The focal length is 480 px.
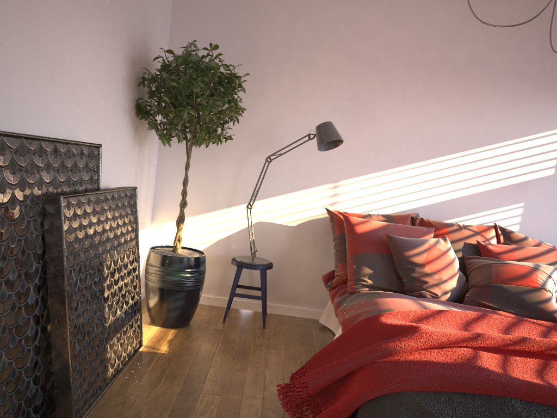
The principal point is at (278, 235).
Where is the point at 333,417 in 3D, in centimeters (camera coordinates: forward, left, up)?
(202, -23, -76)

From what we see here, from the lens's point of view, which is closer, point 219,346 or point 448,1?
point 219,346

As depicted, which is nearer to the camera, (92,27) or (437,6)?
(92,27)

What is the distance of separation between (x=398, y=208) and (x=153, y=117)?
2.09 meters

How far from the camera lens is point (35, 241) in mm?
1937

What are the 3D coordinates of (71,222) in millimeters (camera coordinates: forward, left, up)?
(2085, 896, 55)

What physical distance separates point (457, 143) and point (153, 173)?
251 centimetres

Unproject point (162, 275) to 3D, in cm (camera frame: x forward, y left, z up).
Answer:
(336, 81, -28)

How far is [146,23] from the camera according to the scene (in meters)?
3.28

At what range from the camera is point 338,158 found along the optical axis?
13.1 ft

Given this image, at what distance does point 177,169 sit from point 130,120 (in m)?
0.85

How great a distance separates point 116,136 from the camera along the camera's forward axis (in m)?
2.98

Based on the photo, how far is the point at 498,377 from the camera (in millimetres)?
1961

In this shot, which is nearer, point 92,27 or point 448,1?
point 92,27

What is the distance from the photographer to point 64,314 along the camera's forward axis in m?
2.03

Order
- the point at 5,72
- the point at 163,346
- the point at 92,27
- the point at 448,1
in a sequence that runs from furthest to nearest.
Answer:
the point at 448,1, the point at 163,346, the point at 92,27, the point at 5,72

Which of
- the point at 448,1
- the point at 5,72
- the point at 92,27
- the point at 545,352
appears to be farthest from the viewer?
the point at 448,1

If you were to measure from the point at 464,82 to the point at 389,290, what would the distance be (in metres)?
1.87

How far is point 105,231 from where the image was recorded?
8.16ft

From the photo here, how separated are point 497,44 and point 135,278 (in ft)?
10.9

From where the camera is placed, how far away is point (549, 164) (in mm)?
3983

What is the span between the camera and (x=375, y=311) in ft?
9.27

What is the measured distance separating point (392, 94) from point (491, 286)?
5.69 feet
